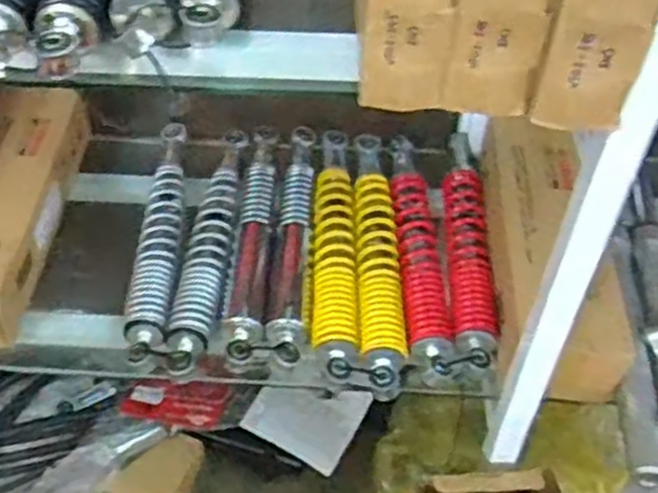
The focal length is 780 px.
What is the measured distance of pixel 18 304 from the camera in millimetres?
790

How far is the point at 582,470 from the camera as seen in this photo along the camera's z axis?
97.9 centimetres

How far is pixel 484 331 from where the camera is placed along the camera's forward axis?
0.782 metres

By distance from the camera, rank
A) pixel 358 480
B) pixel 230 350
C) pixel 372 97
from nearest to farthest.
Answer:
pixel 372 97 < pixel 230 350 < pixel 358 480

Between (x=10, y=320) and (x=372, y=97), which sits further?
(x=10, y=320)

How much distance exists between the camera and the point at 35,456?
1043mm

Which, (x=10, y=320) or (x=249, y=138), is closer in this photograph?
(x=10, y=320)

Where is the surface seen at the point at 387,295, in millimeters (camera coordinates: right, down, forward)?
(58, 49, 814)

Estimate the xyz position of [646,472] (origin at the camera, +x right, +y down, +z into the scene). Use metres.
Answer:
(0.264, 0.187, 0.695)

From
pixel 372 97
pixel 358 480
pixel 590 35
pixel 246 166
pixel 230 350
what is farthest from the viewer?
pixel 358 480

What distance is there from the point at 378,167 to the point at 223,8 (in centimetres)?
43.8

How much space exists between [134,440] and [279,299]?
367 millimetres

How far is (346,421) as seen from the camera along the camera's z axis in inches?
43.59

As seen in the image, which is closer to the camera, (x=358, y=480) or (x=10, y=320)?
(x=10, y=320)

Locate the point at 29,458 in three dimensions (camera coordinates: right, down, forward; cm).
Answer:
(-40.1, 28.1, 104.1)

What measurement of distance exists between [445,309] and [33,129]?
51.0 centimetres

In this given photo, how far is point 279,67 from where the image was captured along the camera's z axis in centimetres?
54.4

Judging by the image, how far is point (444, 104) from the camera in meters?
0.497

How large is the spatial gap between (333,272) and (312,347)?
89 mm

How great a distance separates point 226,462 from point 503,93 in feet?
2.914

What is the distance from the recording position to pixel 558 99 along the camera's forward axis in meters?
0.476

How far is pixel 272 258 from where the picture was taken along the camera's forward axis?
0.839 metres

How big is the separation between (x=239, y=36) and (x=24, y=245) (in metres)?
0.357
